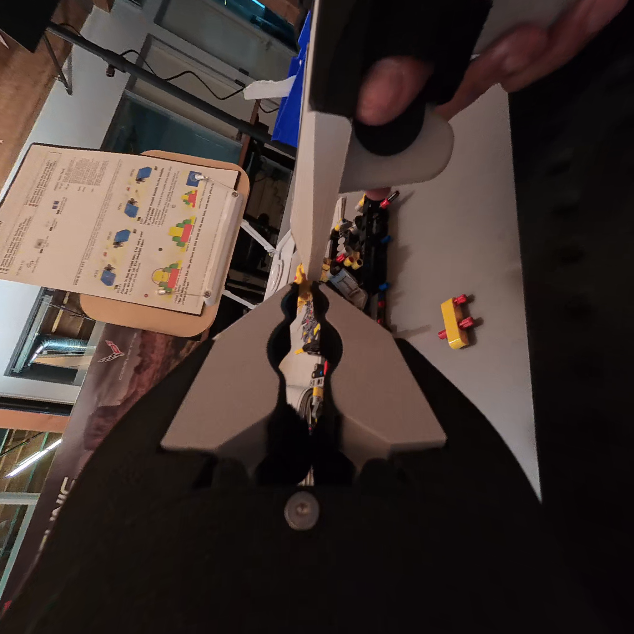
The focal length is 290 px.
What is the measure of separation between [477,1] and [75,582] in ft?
0.538

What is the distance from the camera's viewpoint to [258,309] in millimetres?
109

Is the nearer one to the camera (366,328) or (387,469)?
(387,469)

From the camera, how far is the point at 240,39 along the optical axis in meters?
4.525

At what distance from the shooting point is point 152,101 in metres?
3.749

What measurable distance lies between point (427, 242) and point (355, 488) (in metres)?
0.203

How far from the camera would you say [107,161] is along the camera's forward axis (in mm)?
537

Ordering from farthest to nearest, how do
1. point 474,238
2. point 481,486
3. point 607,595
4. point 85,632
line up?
1. point 474,238
2. point 607,595
3. point 481,486
4. point 85,632

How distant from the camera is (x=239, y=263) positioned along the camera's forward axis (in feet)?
7.234

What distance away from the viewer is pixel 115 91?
11.633ft

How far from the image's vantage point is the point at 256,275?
2216mm

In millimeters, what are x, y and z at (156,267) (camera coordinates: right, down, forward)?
(-282, -90, 497)

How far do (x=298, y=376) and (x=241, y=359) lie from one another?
29.0 cm

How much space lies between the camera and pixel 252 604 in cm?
4.1

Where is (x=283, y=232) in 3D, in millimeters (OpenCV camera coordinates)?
(-83, -213, 709)

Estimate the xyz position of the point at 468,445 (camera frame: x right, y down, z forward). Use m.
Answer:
(0.034, 0.028, 0.066)

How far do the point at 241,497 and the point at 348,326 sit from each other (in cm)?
6.3

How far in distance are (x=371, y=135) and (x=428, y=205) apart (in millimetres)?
145

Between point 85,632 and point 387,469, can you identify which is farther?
point 387,469

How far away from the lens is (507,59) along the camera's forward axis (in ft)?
0.371

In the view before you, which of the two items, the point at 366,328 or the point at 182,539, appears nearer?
the point at 182,539

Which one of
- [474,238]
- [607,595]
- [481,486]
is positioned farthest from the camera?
[474,238]
